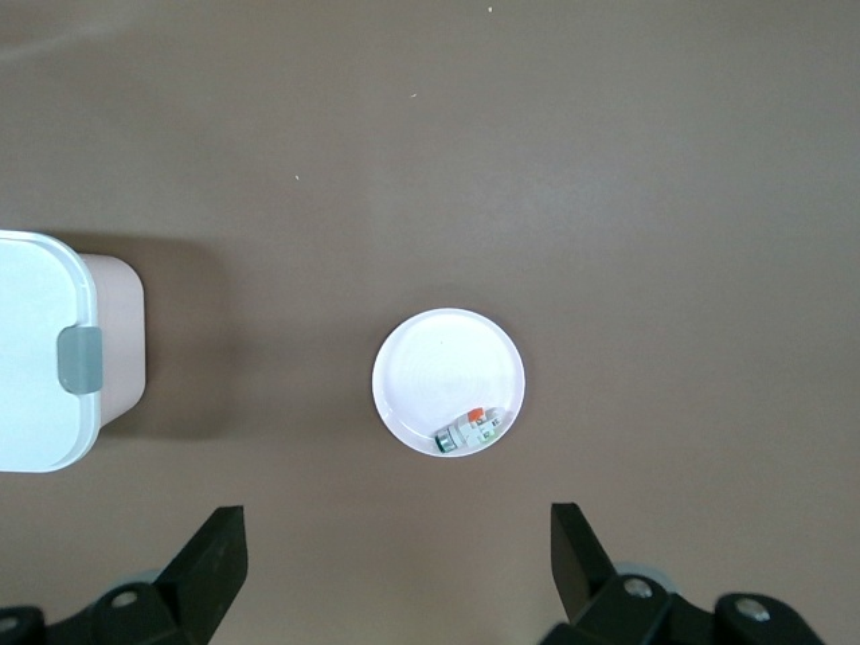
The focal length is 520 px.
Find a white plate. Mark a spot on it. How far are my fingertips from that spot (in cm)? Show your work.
Where the fingertips would meet: at (398, 513), depth ≈ 16.4 cm
White plate: at (449, 362), depth ≈ 64.1 cm
Ahead = object depth - fingertip depth = 64.1 - 16.4 = 47.7 cm
Right of the fingertips ≈ 3.1 cm
Down from the fingertips ≈ -1.4 cm
Total distance = √(ahead² + right² + down²) = √(47.7² + 3.1² + (-1.4)²) = 47.8 cm
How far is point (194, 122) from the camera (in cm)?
61.6
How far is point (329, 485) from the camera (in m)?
0.668
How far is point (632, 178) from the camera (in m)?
0.611
